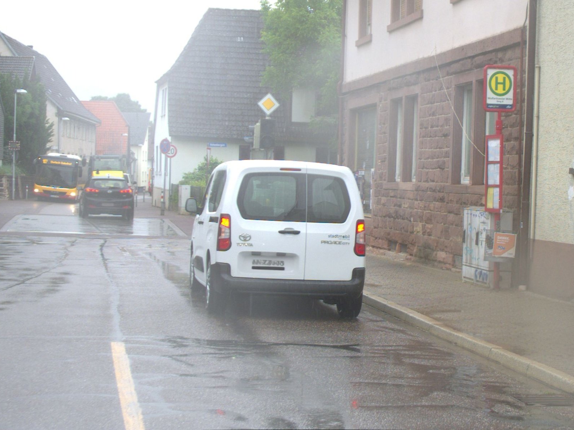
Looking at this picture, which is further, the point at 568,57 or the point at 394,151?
the point at 394,151

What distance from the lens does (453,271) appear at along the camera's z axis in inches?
799

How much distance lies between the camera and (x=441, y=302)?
15.7m

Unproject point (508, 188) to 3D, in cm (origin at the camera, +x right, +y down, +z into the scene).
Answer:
(302, -36, 1673)

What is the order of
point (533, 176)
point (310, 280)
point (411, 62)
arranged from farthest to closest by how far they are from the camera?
point (411, 62) > point (533, 176) > point (310, 280)

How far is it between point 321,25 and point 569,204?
111 feet

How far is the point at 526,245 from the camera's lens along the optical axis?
1671 centimetres

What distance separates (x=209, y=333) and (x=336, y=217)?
192 cm

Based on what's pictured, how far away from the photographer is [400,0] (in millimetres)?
24648

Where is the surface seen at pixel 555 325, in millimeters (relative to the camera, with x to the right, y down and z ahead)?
(2907, 1194, 13301)

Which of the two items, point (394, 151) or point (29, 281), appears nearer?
point (29, 281)

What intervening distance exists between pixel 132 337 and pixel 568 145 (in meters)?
6.69

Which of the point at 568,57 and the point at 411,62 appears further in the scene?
the point at 411,62

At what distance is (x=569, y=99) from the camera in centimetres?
1576

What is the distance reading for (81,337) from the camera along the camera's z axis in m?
11.8

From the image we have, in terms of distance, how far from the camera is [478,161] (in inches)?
797

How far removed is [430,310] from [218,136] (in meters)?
40.1

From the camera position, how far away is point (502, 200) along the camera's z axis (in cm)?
1687

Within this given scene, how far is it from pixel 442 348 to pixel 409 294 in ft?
12.5

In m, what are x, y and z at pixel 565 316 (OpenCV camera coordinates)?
(3.21, 1.16, 14.12)

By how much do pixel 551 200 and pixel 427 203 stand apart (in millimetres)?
5997

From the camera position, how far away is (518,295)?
16.3 meters

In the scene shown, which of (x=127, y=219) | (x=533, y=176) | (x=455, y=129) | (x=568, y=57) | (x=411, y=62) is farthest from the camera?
(x=127, y=219)
